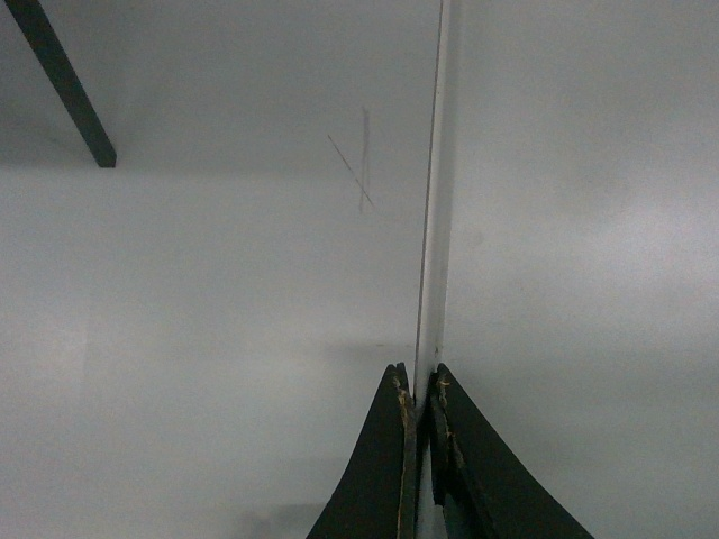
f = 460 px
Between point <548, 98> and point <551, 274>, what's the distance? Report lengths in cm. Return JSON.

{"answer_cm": 4.6}

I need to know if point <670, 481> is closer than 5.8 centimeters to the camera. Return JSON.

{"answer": false}

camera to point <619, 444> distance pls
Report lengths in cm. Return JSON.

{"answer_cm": 10.6}

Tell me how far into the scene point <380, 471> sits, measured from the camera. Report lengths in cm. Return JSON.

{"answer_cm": 6.9}

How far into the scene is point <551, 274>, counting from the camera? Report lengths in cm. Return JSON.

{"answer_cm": 11.0}

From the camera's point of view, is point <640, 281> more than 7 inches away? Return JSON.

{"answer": false}

